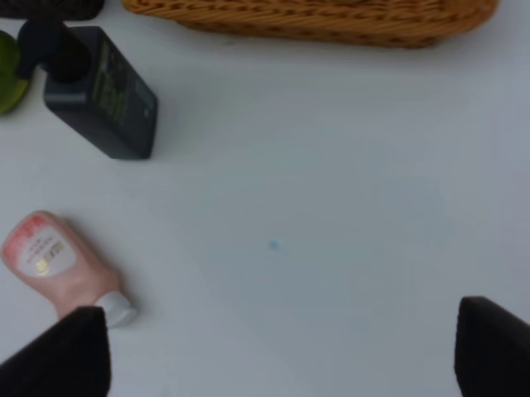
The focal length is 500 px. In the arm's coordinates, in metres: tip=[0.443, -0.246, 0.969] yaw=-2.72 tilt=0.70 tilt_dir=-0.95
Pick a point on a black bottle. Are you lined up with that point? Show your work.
Black bottle: at (103, 94)
Spot straight below the gripper: (327, 343)
Gap right in the picture ≈ -0.146 m
Gap up in the picture ≈ 0.168 m
Picture right, in the arm's axes = (cos(yaw), sin(yaw)) = (cos(-2.72), sin(-2.72)) = (-0.912, -0.409)
Picture up, in the arm's axes = (-sin(yaw), cos(yaw)) = (0.409, -0.912)
Move = gap right · picture right + gap up · picture up = -0.146 · (-0.912, -0.409) + 0.168 · (0.409, -0.912) = (0.202, -0.094) m
New position = tip + move = (0.443, -0.246) + (0.202, -0.094) = (0.645, -0.340) m
Distance to move = √(0.202² + (-0.094)²) = 0.223 m
Lined up (within 0.02 m)? 0.223 ≥ 0.02, so no
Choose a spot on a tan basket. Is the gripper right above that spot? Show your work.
Tan basket: at (331, 20)
Spot straight below the gripper: (327, 343)
Gap right in the picture ≈ 0.014 m
Gap up in the picture ≈ 0.232 m
Picture right, in the arm's axes = (cos(yaw), sin(yaw)) = (cos(-2.72), sin(-2.72)) = (-0.912, -0.409)
Picture up, in the arm's axes = (-sin(yaw), cos(yaw)) = (0.409, -0.912)
Move = gap right · picture right + gap up · picture up = 0.014 · (-0.912, -0.409) + 0.232 · (0.409, -0.912) = (0.082, -0.217) m
New position = tip + move = (0.443, -0.246) + (0.082, -0.217) = (0.525, -0.463) m
Distance to move = √(0.082² + (-0.217)²) = 0.232 m
Lined up (within 0.02 m)? 0.232 ≥ 0.02, so no
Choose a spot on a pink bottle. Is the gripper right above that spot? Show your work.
Pink bottle: at (54, 265)
Spot straight below the gripper: (327, 343)
Gap right in the picture ≈ -0.201 m
Gap up in the picture ≈ 0.058 m
Picture right, in the arm's axes = (cos(yaw), sin(yaw)) = (cos(-2.72), sin(-2.72)) = (-0.912, -0.409)
Picture up, in the arm's axes = (-sin(yaw), cos(yaw)) = (0.409, -0.912)
Move = gap right · picture right + gap up · picture up = -0.201 · (-0.912, -0.409) + 0.058 · (0.409, -0.912) = (0.207, 0.029) m
New position = tip + move = (0.443, -0.246) + (0.207, 0.029) = (0.650, -0.217) m
Distance to move = √(0.207² + 0.029²) = 0.209 m
Lined up (within 0.02 m)? 0.209 ≥ 0.02, so no
